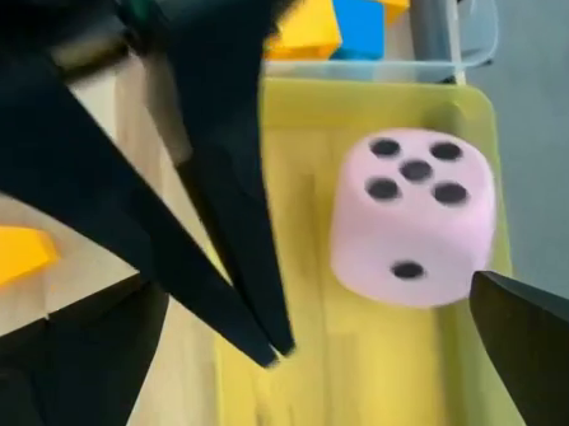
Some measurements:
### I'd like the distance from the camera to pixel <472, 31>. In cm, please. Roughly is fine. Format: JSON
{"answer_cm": 27}

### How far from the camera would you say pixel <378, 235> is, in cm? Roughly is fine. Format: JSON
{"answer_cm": 21}

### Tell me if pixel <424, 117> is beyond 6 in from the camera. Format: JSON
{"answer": true}

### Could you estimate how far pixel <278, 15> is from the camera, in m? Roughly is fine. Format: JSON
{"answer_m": 0.07}

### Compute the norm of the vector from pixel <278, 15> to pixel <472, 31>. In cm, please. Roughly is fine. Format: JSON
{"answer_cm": 25}

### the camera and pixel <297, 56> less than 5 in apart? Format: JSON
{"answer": false}

